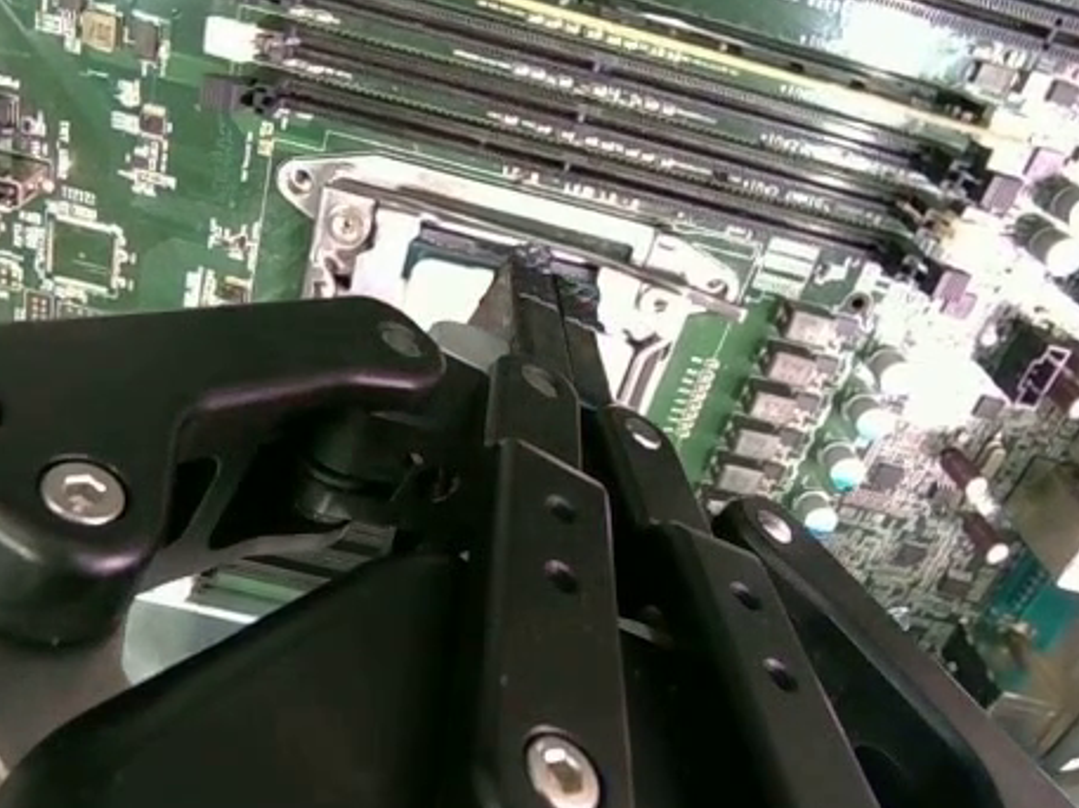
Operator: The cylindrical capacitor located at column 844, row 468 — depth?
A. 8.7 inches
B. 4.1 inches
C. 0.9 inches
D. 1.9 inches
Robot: A
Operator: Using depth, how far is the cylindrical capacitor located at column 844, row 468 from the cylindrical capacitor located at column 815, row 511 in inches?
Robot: 0.5 inches.
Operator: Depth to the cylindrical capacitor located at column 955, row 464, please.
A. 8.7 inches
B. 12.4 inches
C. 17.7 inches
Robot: A
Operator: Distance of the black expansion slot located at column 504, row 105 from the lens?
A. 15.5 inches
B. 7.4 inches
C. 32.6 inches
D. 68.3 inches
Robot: B
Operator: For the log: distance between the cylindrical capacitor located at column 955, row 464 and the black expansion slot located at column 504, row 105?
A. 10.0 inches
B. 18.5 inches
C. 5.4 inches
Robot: C
